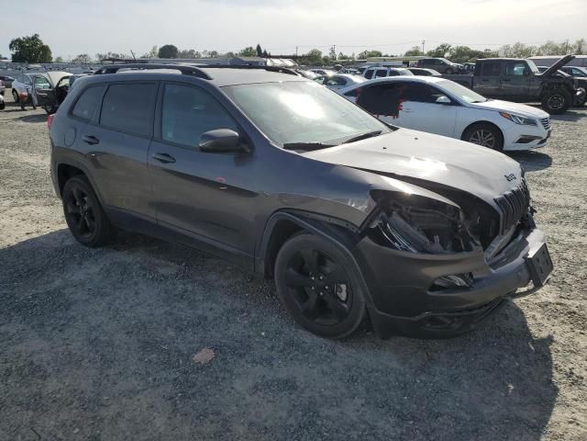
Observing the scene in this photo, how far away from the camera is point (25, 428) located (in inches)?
96.0

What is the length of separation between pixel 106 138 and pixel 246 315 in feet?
6.95

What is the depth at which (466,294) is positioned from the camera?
2.58 m

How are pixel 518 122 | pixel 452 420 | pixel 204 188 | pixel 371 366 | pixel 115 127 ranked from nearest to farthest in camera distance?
pixel 452 420 < pixel 371 366 < pixel 204 188 < pixel 115 127 < pixel 518 122

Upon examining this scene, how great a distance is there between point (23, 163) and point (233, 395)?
320 inches

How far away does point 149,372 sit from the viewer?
2857mm

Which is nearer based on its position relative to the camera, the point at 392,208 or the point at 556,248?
the point at 392,208

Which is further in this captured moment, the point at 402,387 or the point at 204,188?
the point at 204,188

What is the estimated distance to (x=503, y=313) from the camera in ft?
11.1

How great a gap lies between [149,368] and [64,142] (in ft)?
9.12

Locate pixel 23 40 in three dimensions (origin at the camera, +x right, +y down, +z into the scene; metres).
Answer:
(-40.95, -27.18, 69.75)

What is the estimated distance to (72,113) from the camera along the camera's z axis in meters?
4.60

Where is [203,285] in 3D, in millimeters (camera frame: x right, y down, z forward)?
(-775, 555, 3949)

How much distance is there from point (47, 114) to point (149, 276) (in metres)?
16.6

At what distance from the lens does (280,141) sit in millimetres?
3215

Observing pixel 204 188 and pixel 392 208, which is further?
pixel 204 188

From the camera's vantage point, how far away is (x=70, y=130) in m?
4.56

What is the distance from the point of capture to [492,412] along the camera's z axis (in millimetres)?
2490

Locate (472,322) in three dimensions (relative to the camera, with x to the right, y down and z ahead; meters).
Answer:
(1.05, 0.60, 2.71)

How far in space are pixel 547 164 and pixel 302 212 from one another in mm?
7023

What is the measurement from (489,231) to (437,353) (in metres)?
0.86

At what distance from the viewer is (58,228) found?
5.39 metres

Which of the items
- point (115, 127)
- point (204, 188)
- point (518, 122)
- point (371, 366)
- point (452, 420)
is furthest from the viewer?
point (518, 122)
